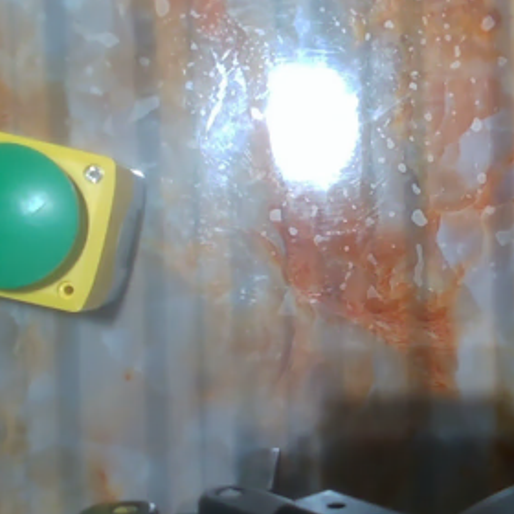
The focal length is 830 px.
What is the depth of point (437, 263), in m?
0.429
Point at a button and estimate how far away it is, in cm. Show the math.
Position in the image: (6, 215)
Edge pixels: (5, 144), (5, 289)
Span in pixels = 289 - 144 = 145 px
True span ≈ 6.0 cm
Distance = focal length × true span / span in pixels = 830 × 6.0 / 145 = 34.3 cm
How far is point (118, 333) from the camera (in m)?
0.431
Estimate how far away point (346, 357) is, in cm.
43.1
